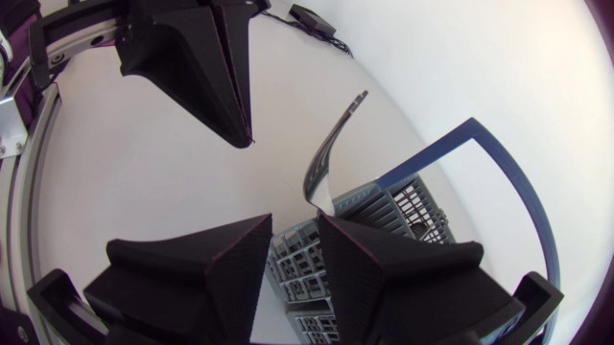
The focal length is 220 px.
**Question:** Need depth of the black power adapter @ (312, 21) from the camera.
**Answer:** about 0.773 m

